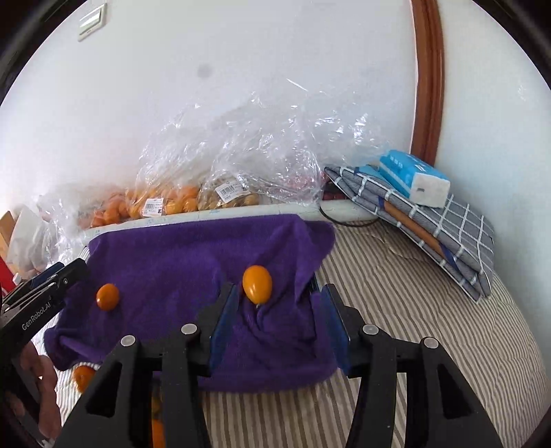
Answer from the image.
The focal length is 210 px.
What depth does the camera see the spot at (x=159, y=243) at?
282 mm

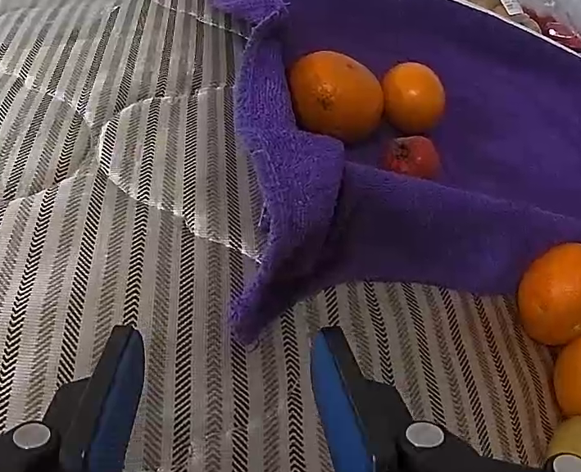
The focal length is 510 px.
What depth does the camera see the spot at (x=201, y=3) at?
272 mm

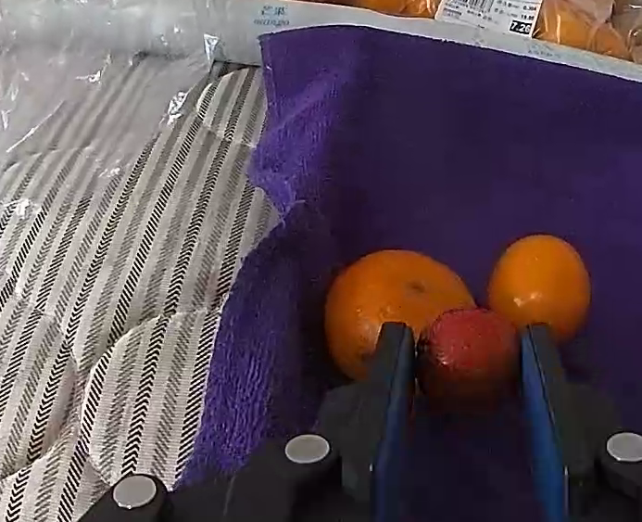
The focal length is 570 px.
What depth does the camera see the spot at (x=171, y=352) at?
170 mm

